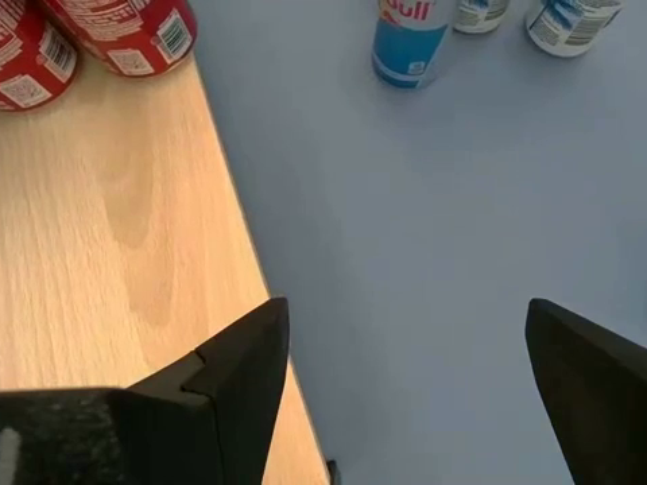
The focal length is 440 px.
Which way is the slim white can near (471, 20) from the fingertips, left or right, and how far?
[A] right: 6.1 centimeters
[B] left: 6.1 centimeters

[A]

Along the line the hand is pointing, how far ahead of the fingertips does the slim blue-and-silver canned beverage near (411, 34) lie?
[A] 6.3 centimeters
[B] 11.3 centimeters
[C] 3.5 centimeters
[D] 20.3 centimeters

[D]

Based on the wrist camera, what up or down move of the end effector aligns it with the slim white can near (471, 20)?
[A] up: 9.8 centimeters
[B] down: 9.8 centimeters

[A]

In gripper-forward terms, how far away is the slim white can near (471, 20) from the tips?
[A] 57.4 centimeters
[B] 264.4 centimeters
[C] 26.7 centimeters
[D] 123.2 centimeters

[C]

